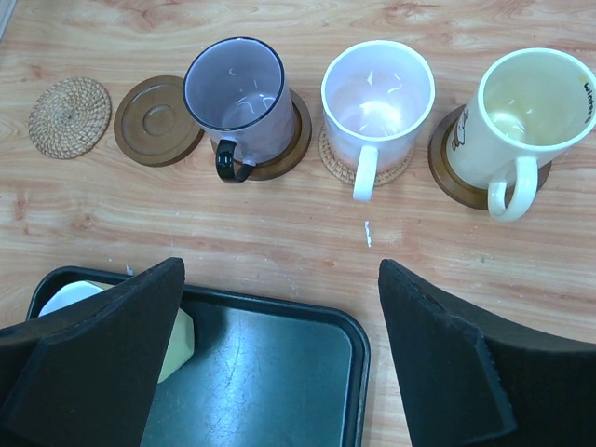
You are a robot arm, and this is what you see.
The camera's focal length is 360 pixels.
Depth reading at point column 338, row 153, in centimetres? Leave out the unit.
33.7
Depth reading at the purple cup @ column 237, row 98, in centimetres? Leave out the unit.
37.6
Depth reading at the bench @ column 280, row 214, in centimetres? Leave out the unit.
37.3
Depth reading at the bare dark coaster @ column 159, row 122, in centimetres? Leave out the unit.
41.1
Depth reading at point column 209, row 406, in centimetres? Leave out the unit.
34.1
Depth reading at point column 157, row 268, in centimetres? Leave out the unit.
12.9
